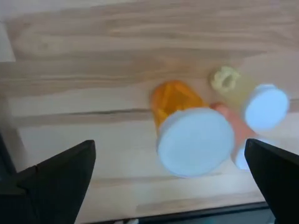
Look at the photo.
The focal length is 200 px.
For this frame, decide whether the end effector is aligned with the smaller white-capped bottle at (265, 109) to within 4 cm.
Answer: no
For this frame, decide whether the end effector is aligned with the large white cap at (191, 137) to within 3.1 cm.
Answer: yes
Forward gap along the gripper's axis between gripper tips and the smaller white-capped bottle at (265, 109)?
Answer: Around 1.2 cm to go.
